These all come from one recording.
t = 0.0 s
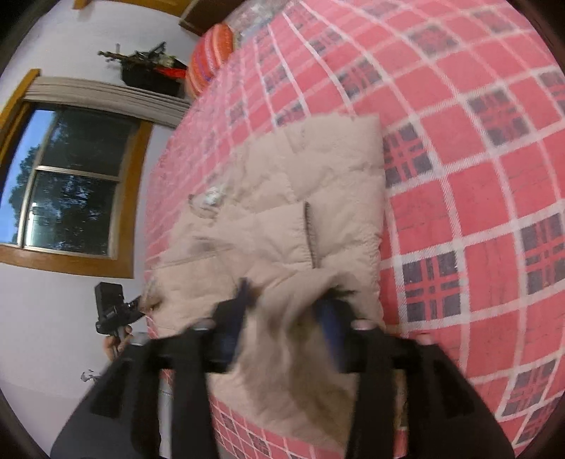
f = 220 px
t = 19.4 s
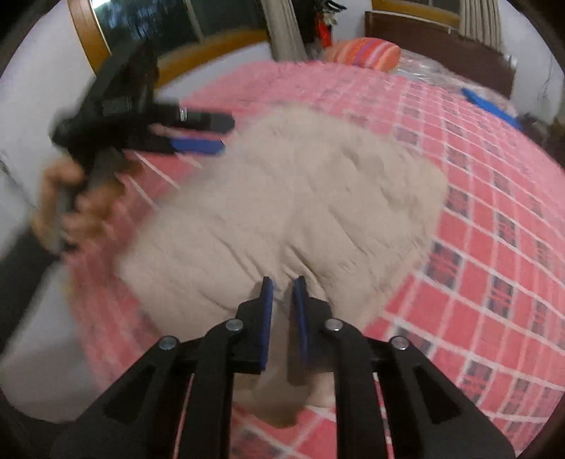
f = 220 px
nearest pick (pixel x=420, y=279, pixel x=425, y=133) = pixel x=420, y=279
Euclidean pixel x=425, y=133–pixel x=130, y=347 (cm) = 57
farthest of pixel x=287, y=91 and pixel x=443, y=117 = pixel x=287, y=91
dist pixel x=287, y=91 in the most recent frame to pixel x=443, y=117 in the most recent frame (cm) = 40
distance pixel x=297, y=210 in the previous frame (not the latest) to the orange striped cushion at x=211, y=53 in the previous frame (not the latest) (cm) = 143
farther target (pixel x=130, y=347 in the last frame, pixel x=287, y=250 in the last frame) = pixel x=130, y=347 in the last frame
